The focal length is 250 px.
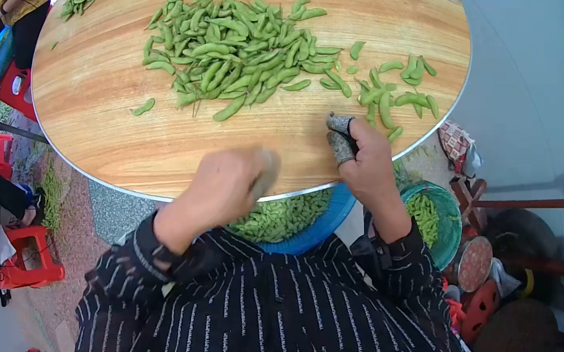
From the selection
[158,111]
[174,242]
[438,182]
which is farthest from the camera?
[438,182]

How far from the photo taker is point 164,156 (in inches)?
12.17

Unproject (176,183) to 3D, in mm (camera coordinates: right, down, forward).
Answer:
(-141, 10, 309)

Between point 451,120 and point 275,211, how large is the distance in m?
1.073

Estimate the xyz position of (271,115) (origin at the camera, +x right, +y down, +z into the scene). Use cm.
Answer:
(-1.3, -8.1, 32.0)

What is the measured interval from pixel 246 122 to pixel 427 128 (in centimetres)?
27.3

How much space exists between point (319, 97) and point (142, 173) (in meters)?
0.269

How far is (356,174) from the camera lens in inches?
10.19

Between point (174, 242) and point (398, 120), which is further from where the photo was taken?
point (398, 120)

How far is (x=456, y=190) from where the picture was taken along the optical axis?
3.432ft

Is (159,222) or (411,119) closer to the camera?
(159,222)

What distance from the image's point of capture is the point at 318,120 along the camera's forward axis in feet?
1.054

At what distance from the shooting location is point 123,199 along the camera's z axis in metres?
1.034

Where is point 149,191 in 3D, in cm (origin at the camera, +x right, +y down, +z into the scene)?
(-18.5, 2.1, 30.8)

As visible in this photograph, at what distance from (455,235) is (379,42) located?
2.393 ft

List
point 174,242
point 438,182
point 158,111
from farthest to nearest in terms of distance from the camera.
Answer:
point 438,182 → point 158,111 → point 174,242

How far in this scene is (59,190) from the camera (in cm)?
103.0

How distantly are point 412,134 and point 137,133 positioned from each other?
0.404 meters

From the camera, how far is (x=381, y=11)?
0.349m

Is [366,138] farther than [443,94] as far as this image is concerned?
No

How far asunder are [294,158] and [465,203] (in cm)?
116.5

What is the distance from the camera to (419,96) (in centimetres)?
31.9

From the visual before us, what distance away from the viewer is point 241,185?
24.0 cm
